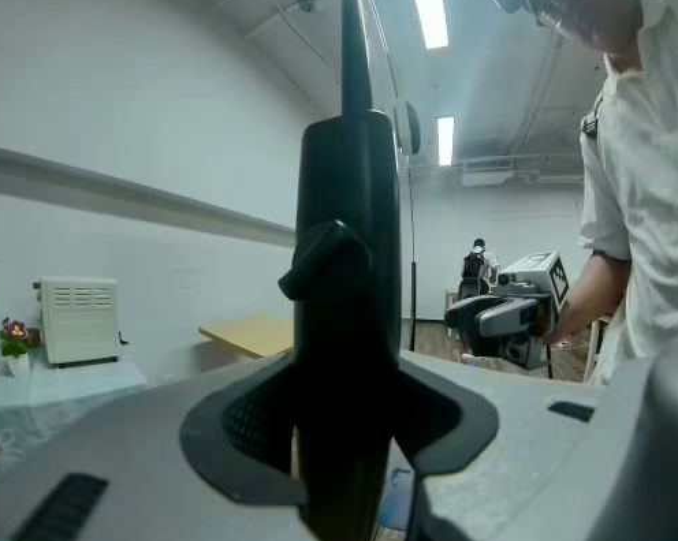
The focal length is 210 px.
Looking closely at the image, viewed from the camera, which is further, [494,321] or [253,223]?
[253,223]

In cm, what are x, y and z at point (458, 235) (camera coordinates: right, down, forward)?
(256.9, -71.7, 405.2)

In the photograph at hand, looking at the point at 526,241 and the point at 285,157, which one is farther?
the point at 526,241

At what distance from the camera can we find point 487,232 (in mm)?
3805

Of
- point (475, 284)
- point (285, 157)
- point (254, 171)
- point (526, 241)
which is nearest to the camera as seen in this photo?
point (254, 171)

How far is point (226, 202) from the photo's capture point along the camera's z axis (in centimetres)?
130.3

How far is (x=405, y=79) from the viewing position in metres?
1.91

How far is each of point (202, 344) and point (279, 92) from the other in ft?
7.71

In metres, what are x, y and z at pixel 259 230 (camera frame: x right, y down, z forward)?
(-0.673, -0.334, 1.645)

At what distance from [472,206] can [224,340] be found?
16.020 feet

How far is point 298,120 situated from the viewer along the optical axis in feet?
6.26

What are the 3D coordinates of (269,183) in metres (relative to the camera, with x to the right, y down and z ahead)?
(-0.605, -0.756, 1.658)

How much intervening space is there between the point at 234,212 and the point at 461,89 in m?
3.12

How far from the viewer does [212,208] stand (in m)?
1.22

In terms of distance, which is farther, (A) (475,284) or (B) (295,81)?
(A) (475,284)

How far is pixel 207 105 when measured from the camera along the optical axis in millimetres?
1011

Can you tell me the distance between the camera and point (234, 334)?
109.6cm

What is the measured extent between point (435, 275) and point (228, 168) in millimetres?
4193

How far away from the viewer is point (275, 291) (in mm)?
1866

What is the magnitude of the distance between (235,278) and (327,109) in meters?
2.34

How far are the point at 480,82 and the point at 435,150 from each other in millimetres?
1636

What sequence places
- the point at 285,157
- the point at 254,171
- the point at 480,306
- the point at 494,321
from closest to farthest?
the point at 494,321
the point at 480,306
the point at 254,171
the point at 285,157

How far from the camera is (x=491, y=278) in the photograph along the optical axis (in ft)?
9.67
